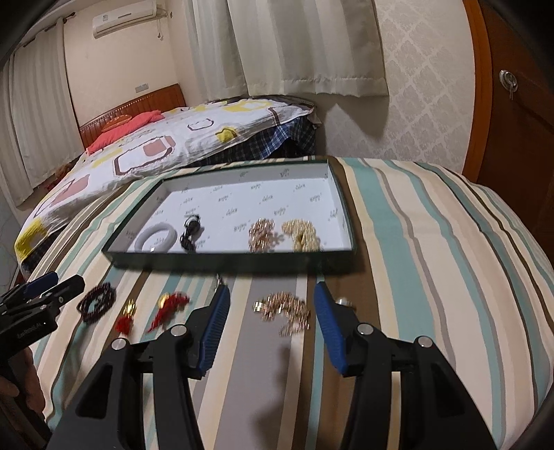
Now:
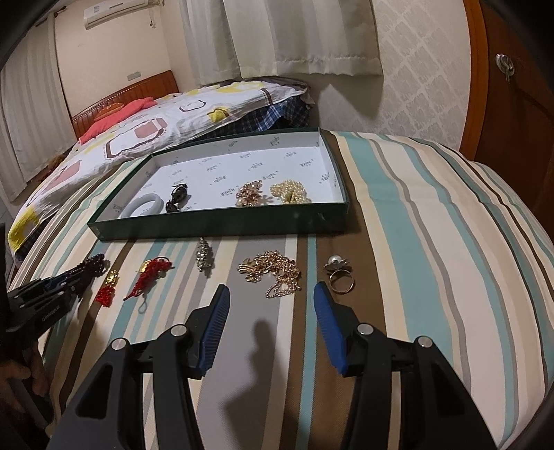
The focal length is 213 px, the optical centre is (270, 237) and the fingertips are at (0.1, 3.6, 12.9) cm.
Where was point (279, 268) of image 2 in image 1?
[291, 308]
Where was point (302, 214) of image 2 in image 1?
[312, 258]
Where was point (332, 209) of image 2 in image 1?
[341, 255]
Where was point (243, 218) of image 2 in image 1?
[257, 259]
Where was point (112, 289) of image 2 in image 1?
[130, 320]
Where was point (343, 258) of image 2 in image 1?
[349, 299]
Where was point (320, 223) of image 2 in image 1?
[328, 265]
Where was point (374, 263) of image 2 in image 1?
[376, 301]
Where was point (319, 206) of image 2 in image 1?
[328, 252]
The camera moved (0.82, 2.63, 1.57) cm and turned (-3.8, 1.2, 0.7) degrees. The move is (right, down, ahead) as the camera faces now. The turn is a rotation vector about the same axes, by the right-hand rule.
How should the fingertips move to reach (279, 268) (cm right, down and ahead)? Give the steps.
Same point in image 1: (291, 308)
Lens distortion: too large to triangulate
Estimated depth ≈ 17.4 cm
Right of the camera = (x - centre x) × depth / focal length = (279 - 270) × 17.4 / 213 = 0.7 cm
Down from the camera = (y - centre y) × depth / focal length = (268 - 237) × 17.4 / 213 = 2.5 cm
From the fingertips = (right, down, depth) - fingertips = (0.7, 2.5, 17.4) - (0.1, 3.6, 12.9) = (0.6, -1.1, 4.5) cm
Between the fingers? no
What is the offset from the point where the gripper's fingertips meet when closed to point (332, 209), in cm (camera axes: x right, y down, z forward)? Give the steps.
Same point in image 1: (341, 255)
Lens distortion: small
Corrected for the turn = (341, 255) rotated by (3.8, -1.2, -0.7) degrees = (336, 240)
Parallax in y = 240 - 209 = 31 px
Pixels from centre = 240 - 237 = 3 px
Depth = (focal length × move down - pixels from centre × move ahead) / parallax = (213 × 2.63 - 3 × 1.57) / 31 = (560.19 - 4.71) / 31 = 555.48 / 31 = 17.9 cm
Right of the camera ≈ 5.4 cm
Down from the camera ≈ -2.4 cm
From the fingertips = (right, down, depth) - fingertips = (5.4, -2.4, 17.9) - (0.1, 3.6, 12.9) = (5.3, -6.0, 5.0) cm
Between the fingers? no
